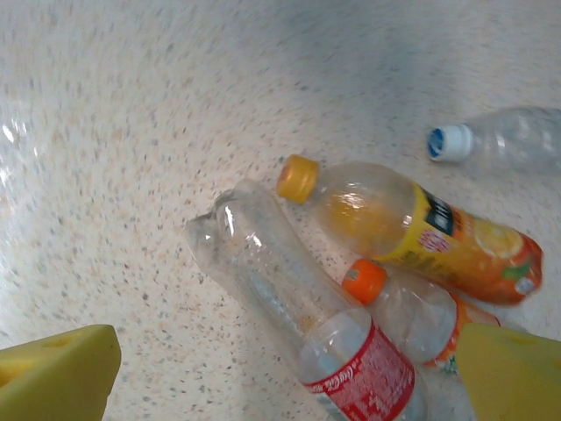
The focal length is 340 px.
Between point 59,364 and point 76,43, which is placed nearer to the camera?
point 59,364

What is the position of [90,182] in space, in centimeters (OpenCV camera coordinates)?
(-12.2, -2.0, 21.8)

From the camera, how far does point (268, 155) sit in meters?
0.259

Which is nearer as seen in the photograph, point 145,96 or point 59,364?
point 59,364

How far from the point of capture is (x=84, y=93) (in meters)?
0.224

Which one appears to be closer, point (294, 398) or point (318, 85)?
point (294, 398)

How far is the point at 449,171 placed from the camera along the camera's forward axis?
310 millimetres

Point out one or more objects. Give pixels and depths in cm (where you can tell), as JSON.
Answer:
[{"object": "clear red-label bottle", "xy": [298, 307]}, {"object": "orange-juice bottle", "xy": [412, 224], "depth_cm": 21.6}, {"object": "orange-capped bottle", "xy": [412, 310], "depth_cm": 23.1}]

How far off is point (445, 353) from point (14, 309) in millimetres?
267

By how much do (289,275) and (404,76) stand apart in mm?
221

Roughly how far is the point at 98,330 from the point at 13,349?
1.7 centimetres

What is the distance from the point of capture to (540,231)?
0.335m

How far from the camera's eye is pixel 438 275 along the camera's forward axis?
0.243m

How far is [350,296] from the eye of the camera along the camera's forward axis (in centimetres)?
22.6

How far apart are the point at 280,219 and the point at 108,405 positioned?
6.03 inches

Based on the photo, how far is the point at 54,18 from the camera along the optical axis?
0.737 ft

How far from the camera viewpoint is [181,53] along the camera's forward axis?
249mm

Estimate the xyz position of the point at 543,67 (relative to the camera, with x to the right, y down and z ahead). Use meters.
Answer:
(0.285, -0.160, 0.370)
